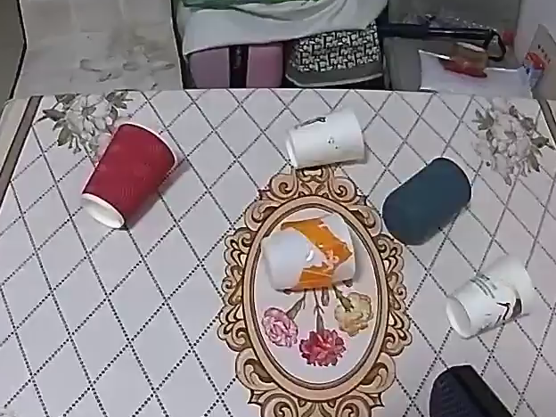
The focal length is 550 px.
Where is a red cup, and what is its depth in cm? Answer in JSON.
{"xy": [130, 171], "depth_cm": 65.5}
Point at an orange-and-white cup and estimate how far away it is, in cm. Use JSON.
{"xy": [306, 258], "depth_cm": 57.3}
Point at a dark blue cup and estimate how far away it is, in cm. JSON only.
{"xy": [427, 198], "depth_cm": 61.6}
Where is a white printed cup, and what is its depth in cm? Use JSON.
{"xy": [489, 296], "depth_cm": 53.9}
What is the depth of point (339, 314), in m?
0.598
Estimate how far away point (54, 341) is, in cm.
59.3
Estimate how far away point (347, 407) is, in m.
0.535
